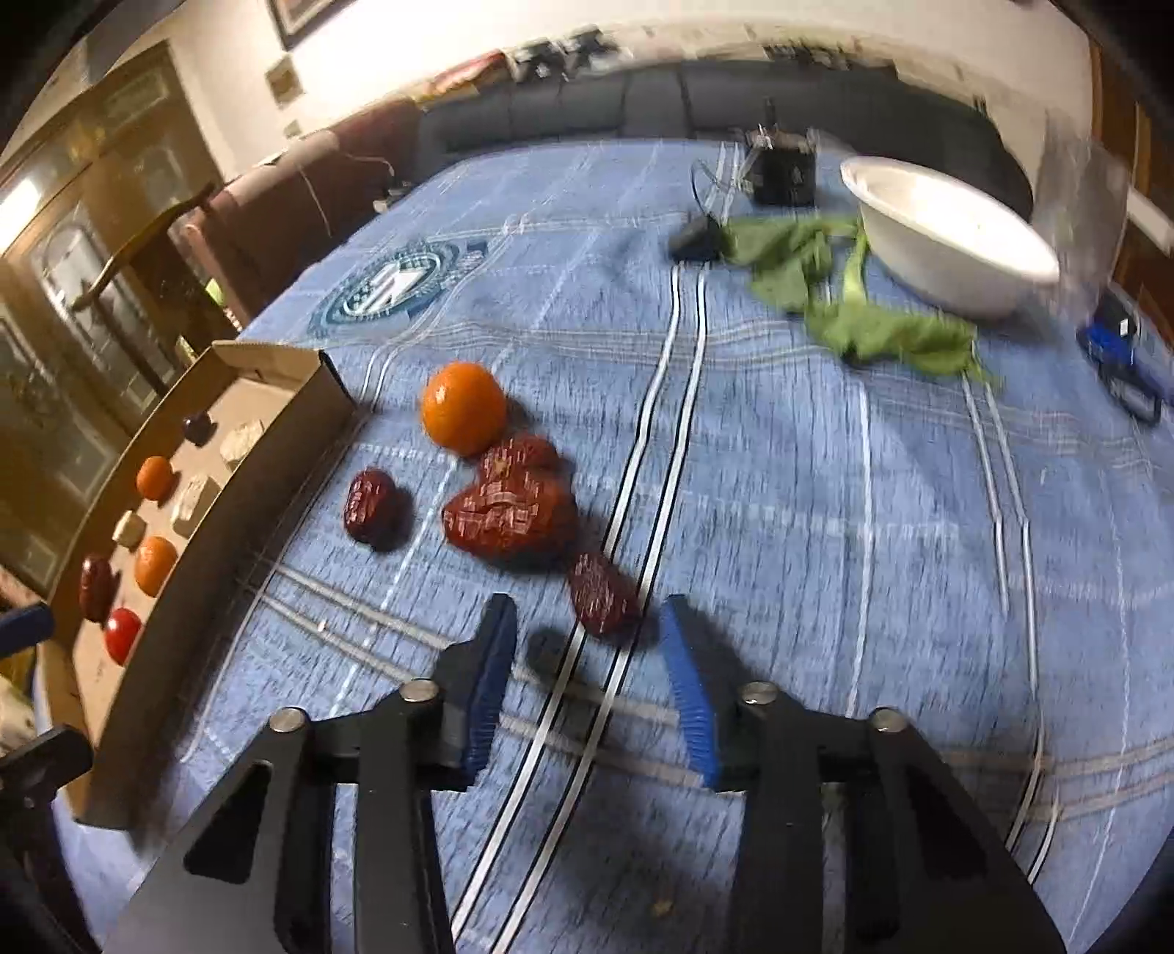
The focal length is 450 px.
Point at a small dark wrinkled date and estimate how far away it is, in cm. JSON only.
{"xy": [605, 597], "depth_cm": 11.7}
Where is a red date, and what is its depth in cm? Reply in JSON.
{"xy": [515, 518], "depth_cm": 12.7}
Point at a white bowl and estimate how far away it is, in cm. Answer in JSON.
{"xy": [910, 236], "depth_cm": 15.1}
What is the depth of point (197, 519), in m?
0.16
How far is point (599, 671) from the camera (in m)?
0.12
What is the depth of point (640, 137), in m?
0.86
